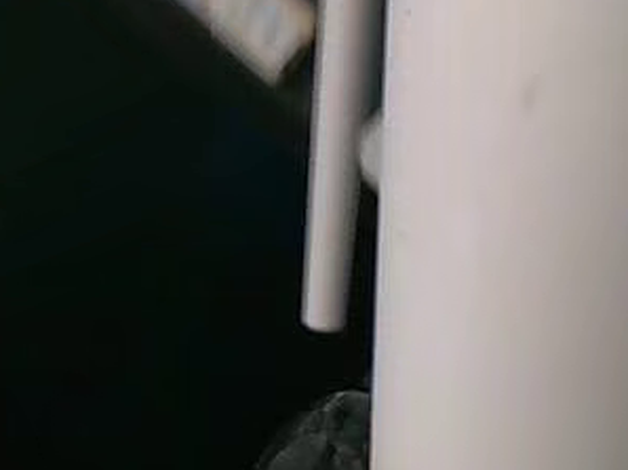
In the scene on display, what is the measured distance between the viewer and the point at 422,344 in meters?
0.064

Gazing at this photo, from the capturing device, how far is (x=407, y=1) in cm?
6.6

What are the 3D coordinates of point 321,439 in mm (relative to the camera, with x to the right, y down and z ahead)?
(1, 19, 77)

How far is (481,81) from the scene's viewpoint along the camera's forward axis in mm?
61

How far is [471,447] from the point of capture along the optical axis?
6.2cm

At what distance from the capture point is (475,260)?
2.41 inches

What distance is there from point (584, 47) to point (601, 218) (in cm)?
1.2

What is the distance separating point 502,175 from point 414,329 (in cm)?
1.4

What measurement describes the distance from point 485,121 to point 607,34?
1.0 centimetres

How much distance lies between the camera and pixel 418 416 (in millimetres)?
65

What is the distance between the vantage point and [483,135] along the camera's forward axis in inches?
2.38

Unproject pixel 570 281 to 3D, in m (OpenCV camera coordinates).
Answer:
(0.018, 0.003, 0.059)

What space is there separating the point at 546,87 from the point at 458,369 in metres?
0.021

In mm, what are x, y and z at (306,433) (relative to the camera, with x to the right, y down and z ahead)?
(-1, 19, 80)

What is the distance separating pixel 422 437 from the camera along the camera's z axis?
64 millimetres

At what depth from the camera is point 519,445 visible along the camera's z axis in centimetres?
6.0
